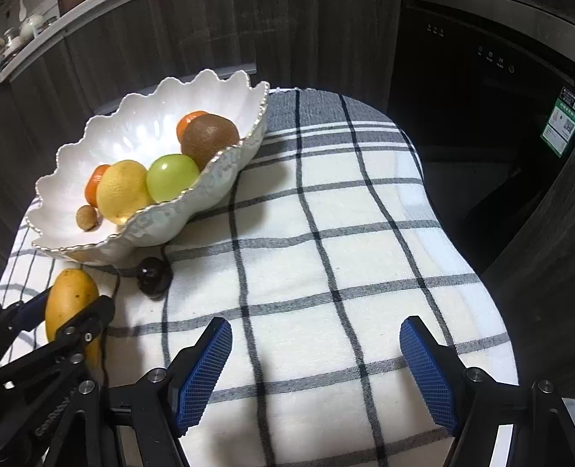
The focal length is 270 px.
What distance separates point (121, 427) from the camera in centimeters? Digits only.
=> 12.2
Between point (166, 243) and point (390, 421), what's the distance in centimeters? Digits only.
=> 20.8
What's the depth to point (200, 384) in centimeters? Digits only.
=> 7.9
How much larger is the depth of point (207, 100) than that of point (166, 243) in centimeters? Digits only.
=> 9.8
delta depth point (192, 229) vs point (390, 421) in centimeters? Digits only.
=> 10.5
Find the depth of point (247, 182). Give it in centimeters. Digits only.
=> 25.5
